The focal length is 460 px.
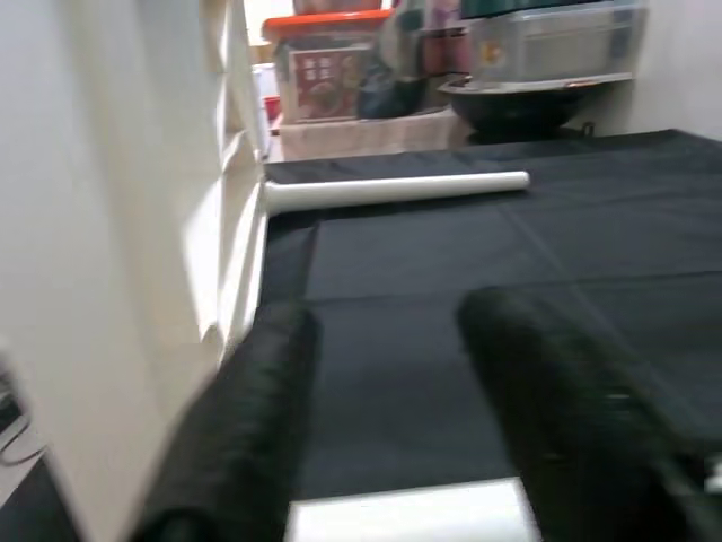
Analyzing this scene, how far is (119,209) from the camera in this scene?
0.425 ft

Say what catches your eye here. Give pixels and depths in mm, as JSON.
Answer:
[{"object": "dark bowl", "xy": [531, 102], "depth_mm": 952}]

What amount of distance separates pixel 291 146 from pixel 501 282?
97.4 centimetres

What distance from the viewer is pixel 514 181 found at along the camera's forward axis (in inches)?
25.35

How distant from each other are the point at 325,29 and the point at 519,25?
50.2 cm

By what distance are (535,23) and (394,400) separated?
34.77 inches

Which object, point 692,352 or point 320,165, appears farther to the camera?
point 320,165

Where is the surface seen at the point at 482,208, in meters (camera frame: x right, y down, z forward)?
(0.149, -0.080, 0.593)

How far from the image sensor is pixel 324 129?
125.0cm

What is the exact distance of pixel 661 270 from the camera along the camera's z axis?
0.41 m

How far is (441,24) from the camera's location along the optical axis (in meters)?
1.21

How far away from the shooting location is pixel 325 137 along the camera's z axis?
4.129 ft

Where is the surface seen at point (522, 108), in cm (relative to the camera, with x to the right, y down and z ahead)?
(33.1, -34.2, 97.5)

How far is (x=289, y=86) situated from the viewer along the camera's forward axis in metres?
1.22

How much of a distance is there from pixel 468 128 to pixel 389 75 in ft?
0.93

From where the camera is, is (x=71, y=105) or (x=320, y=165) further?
(x=320, y=165)

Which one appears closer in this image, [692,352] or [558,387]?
[558,387]

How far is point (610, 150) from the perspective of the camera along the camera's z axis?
814 millimetres
